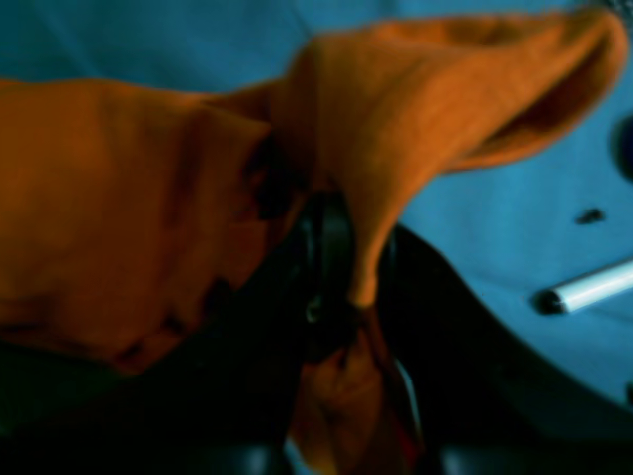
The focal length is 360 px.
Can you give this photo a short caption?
Gripper holding up orange cloth
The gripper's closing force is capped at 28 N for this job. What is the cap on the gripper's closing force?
28 N
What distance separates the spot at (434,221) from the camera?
23.5 centimetres
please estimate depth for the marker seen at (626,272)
22.8 centimetres
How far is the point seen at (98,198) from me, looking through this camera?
19.3 centimetres
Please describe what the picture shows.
A dark gripper is over a crumpled orange cloth, part of which is lifted up, on a blue surface with a white, dark-ended stick-like object at the right.
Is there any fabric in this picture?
Yes, there is some fabric in view.
